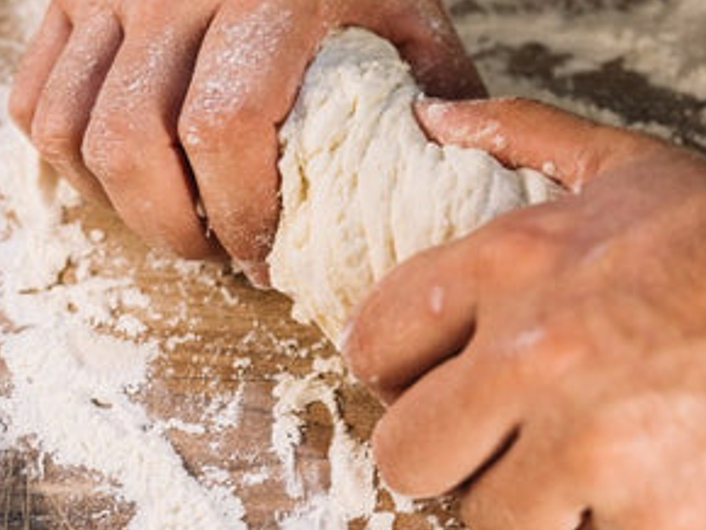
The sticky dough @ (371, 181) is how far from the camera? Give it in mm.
Its depth is about 487 millimeters.
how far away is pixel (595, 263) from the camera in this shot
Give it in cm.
43.1 centimeters from the camera.
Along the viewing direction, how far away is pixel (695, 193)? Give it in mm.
I'd say 439 millimeters.
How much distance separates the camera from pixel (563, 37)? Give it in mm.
Its depth is about 610 millimeters.
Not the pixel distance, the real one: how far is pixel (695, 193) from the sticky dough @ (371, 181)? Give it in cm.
Around 9.7 centimeters.
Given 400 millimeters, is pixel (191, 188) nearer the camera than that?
no
